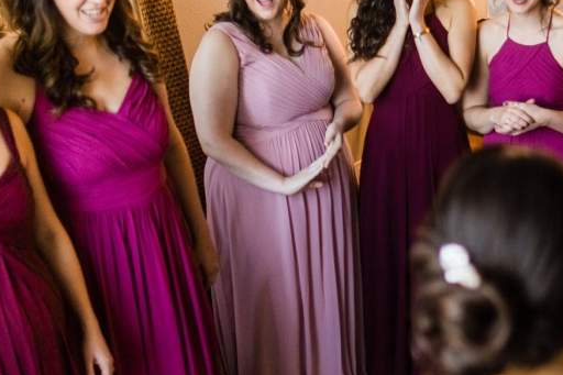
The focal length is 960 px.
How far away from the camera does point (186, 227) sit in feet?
8.35

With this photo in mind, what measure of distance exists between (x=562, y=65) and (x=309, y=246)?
0.92m

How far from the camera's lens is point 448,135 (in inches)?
116

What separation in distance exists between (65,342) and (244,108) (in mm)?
896

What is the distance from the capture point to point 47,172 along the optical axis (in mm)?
2232

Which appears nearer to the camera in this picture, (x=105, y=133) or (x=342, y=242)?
(x=105, y=133)

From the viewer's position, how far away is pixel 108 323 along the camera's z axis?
2335 millimetres

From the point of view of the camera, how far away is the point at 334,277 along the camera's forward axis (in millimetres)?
2958

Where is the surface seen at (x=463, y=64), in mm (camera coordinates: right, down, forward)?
(555, -376, 2906)

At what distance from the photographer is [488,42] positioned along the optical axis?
2.91 meters

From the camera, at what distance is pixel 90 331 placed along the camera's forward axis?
221 cm

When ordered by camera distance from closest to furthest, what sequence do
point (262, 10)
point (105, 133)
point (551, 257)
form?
point (551, 257), point (105, 133), point (262, 10)

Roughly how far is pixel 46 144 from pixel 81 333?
1.41 ft

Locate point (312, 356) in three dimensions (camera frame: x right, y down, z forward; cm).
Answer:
(10, 53, 301)

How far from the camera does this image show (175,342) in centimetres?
242

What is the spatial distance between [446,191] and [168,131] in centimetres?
151

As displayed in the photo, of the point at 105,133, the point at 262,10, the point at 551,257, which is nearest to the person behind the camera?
the point at 551,257

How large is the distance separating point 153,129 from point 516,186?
1501 millimetres

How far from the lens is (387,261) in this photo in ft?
10.2

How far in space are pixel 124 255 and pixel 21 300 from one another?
0.35 m

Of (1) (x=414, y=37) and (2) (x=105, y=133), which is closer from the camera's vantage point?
(2) (x=105, y=133)

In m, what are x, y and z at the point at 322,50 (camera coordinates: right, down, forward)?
(0.12, -0.40, 2.81)

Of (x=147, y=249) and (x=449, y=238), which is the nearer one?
(x=449, y=238)
